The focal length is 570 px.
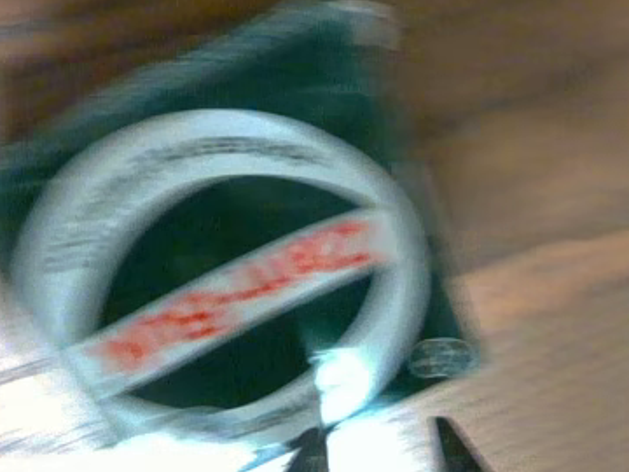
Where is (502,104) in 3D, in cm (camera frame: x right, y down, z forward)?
(3.6, -2.5, 10.7)

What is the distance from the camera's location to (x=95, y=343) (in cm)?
8.2

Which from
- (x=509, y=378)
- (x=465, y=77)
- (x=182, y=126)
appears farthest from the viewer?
(x=509, y=378)

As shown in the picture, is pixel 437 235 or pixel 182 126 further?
pixel 437 235

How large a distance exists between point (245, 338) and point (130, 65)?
0.163 ft

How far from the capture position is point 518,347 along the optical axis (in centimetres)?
12.5

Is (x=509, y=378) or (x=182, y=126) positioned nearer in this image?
(x=182, y=126)

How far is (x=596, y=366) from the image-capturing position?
130 mm

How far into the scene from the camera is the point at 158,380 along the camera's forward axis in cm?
8.3

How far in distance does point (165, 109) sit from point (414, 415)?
8.8 cm

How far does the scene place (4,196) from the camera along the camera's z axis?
79 mm

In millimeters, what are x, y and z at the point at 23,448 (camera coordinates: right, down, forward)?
(-59, 44, 119)

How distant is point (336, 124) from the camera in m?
0.079

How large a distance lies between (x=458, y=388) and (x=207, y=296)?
0.235 feet

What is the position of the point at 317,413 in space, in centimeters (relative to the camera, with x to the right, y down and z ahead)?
(0.1, 2.8, 8.7)

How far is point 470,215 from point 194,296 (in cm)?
6.0

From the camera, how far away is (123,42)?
9.7cm

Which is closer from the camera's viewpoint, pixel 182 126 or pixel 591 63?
pixel 182 126

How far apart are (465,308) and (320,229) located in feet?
0.174

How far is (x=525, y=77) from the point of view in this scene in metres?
0.106

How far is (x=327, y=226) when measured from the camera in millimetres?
81

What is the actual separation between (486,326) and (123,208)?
0.081m

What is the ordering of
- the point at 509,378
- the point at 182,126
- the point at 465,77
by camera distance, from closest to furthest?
the point at 182,126
the point at 465,77
the point at 509,378
